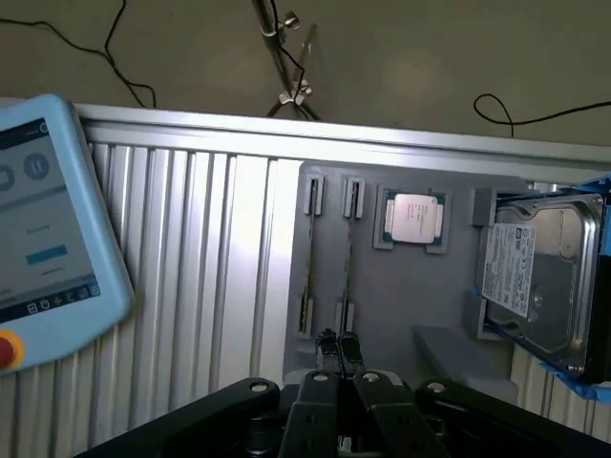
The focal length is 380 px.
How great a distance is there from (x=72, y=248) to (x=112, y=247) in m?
0.035

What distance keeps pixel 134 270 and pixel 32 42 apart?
52.49 inches

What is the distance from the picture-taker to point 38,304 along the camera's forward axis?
1.102 feet

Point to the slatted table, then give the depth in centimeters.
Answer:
(211, 268), 36.2 centimeters

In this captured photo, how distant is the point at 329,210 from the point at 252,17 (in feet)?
3.640

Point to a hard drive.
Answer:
[535, 277]

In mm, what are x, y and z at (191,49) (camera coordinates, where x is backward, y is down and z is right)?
(-1217, -601, -370)

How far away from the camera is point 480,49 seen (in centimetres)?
116.9

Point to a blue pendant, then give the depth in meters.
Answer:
[48,248], 0.333 meters

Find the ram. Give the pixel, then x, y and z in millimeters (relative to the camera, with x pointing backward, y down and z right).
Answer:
[346, 268], at (-341, 32, 37)

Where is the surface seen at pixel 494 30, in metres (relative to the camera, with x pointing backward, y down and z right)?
(-1.165, -0.638, 0.593)

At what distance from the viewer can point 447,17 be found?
3.842ft

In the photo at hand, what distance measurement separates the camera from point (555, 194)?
23.5cm

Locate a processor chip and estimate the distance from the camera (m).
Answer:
[412, 218], 0.328 m

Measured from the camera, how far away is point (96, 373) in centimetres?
37.4

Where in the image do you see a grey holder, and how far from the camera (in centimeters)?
(401, 297), 34.3 centimeters

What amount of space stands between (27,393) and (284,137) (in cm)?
36.7

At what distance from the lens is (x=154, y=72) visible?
1225 millimetres

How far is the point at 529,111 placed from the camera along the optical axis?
45.88 inches

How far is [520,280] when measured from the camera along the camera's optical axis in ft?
0.838

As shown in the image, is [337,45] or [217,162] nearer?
[217,162]

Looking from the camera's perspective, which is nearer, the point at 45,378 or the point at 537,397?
the point at 537,397

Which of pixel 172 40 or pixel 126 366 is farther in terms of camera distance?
pixel 172 40
